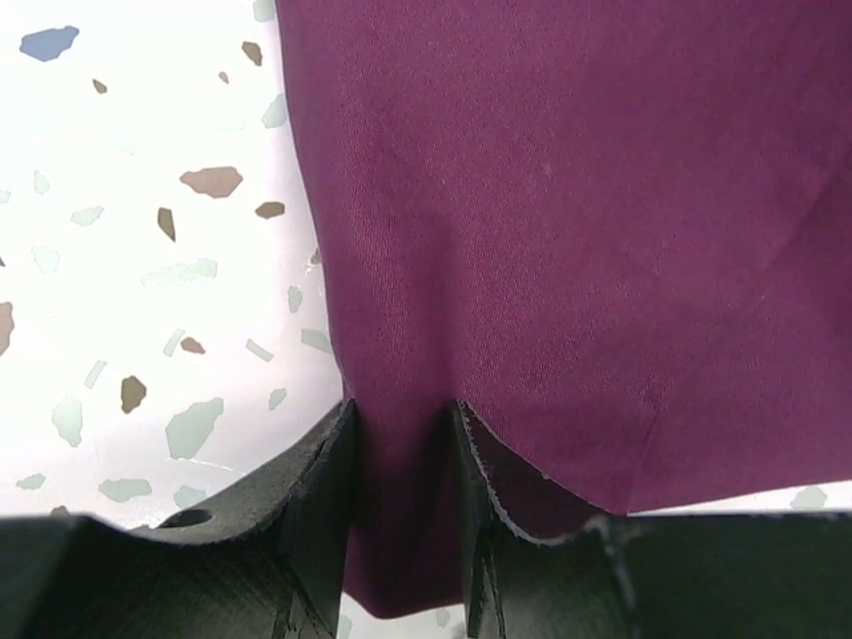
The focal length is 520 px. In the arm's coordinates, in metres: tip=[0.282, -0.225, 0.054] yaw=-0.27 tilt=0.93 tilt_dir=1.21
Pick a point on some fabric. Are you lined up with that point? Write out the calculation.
Fabric: pixel (581, 203)
Where the gripper would land if it went straight down: (406, 409)
Offset right in the image ≈ 0.058 m
Offset up in the image ≈ 0.066 m
Image right, in the arm's axes = (cos(yaw), sin(yaw)) = (cos(-0.27), sin(-0.27)) = (0.964, -0.267)
Image up, in the arm's axes = (-sin(yaw), cos(yaw)) = (0.267, 0.964)
Move = offset right × image right + offset up × image up = 0.058 × (0.964, -0.267) + 0.066 × (0.267, 0.964) = (0.074, 0.048) m
Goal = tip + move = (0.282, -0.225) + (0.074, 0.048) = (0.356, -0.177) m
Length of the move = √(0.074² + 0.048²) = 0.088 m
Lined up (within 0.02 m)? 0.088 ≥ 0.02, so no
